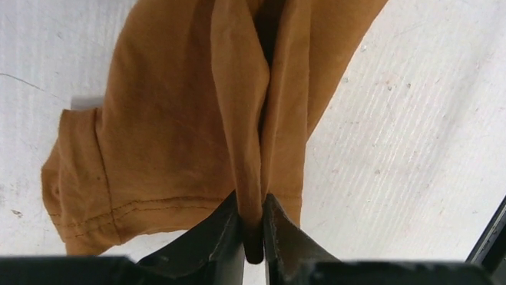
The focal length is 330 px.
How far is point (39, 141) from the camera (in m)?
0.148
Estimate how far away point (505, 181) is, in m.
0.222
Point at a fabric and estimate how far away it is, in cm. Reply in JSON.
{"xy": [239, 41], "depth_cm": 12.0}
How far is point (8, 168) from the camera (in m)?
0.150
